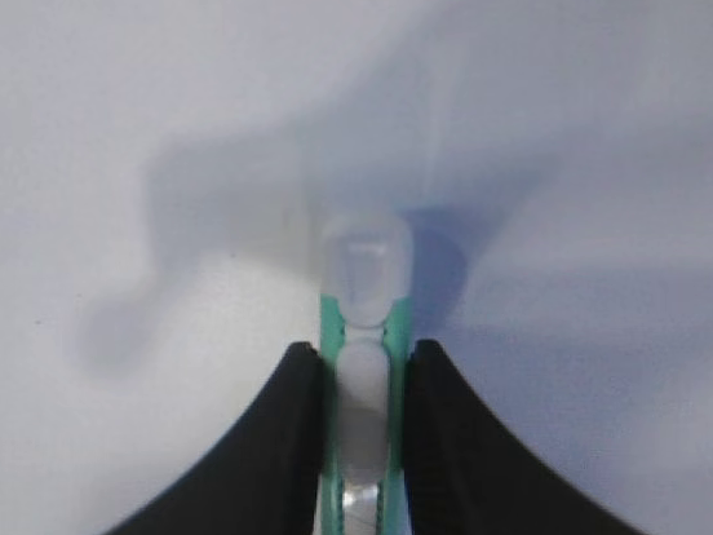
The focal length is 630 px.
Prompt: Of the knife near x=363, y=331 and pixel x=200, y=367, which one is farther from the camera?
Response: Looks like pixel x=200, y=367.

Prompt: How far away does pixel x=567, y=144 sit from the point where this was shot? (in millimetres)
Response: About 124 millimetres.

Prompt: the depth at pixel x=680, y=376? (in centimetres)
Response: 14 centimetres from the camera.

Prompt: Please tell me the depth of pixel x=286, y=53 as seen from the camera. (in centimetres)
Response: 12 centimetres or so.

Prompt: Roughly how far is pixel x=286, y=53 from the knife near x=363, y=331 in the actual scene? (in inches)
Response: Approximately 2 inches.

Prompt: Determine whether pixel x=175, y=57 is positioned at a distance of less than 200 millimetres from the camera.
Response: yes

